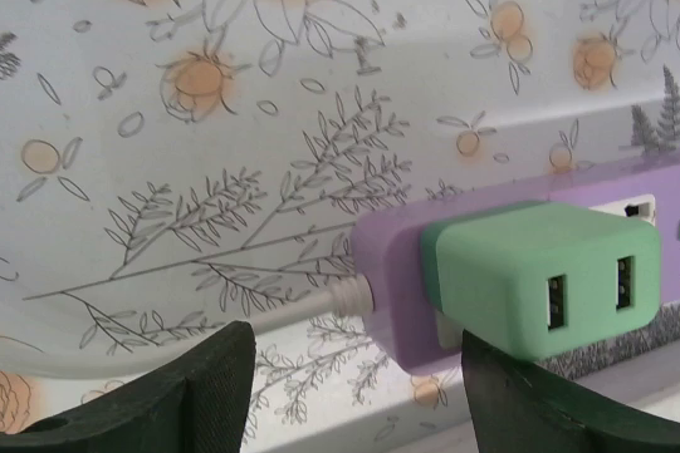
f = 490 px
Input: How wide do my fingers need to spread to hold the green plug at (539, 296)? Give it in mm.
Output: about 54 millimetres
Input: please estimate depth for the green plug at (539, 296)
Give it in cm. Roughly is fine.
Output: about 10 centimetres
